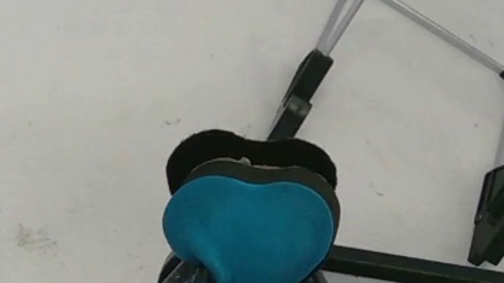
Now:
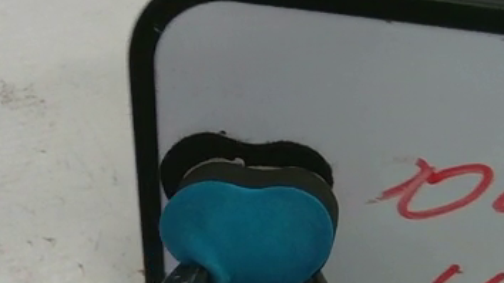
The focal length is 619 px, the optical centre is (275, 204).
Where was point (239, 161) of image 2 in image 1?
moved
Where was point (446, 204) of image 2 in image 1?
out of view
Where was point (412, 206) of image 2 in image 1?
out of view
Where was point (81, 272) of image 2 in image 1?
out of view
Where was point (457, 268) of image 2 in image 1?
out of view
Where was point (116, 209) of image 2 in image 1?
out of view
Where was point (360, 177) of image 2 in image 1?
out of view
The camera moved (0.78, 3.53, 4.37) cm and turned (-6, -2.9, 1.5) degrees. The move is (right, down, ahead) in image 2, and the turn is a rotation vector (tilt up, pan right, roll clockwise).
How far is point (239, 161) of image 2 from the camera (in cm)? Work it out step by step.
Same point in image 1: it moved, so can't triangulate
Estimated depth ≈ 13.6 cm
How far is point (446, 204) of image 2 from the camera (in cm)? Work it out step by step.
Same point in image 1: out of view, so can't triangulate
Estimated depth ≈ 13.9 cm
